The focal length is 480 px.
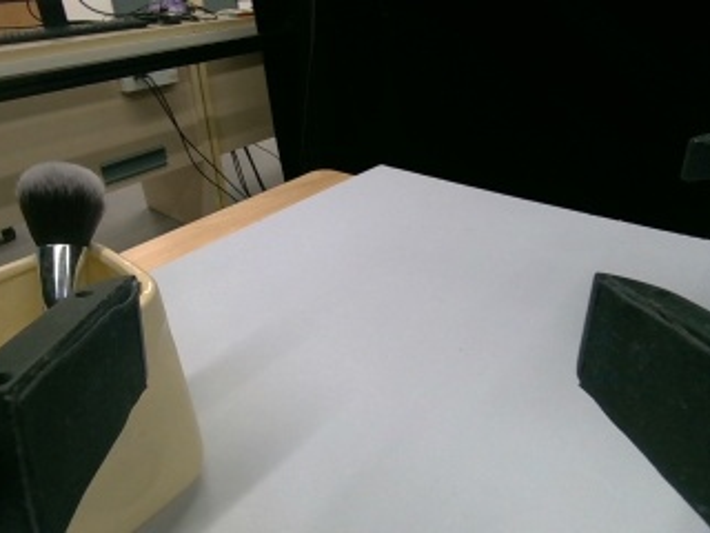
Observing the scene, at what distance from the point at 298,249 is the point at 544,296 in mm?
204

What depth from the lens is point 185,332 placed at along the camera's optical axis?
335mm

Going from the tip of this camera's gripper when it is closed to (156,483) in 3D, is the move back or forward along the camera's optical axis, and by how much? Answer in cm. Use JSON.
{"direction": "forward", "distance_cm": 9.3}

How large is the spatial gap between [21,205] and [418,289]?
267mm

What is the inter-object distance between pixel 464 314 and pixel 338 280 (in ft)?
0.333

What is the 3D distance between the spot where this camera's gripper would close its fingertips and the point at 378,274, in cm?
28.1

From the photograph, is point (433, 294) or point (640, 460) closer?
point (640, 460)

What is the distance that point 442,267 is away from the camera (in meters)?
0.400

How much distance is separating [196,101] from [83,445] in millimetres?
1583

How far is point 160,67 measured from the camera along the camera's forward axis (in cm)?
105.6

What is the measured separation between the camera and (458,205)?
49.9 cm

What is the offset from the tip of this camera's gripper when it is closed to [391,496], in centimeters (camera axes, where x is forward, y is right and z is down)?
(11.2, 1.8, 10.0)

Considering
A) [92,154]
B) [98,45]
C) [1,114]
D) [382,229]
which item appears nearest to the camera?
[382,229]

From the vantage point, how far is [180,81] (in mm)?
1418

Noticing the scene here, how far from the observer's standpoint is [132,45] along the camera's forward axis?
3.777ft

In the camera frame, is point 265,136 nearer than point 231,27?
No

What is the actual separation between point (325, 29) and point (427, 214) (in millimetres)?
1053

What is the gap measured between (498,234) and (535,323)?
0.422 ft

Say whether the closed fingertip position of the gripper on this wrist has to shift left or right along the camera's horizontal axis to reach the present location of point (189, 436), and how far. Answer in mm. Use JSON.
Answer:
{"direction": "left", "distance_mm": 74}

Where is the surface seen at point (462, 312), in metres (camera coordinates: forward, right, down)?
(0.347, 0.075, 0.032)

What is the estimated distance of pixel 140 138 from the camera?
139.2 cm

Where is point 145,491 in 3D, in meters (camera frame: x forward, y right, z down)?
(0.204, -0.093, 0.100)

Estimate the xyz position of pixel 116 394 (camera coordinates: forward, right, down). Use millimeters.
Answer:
(79, -41, 22)

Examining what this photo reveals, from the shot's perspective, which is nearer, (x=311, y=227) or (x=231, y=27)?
(x=311, y=227)

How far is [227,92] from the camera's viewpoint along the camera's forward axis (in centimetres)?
156.3

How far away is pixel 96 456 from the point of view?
7.3 cm

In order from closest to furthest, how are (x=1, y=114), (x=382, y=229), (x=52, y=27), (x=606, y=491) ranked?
(x=606, y=491)
(x=382, y=229)
(x=1, y=114)
(x=52, y=27)
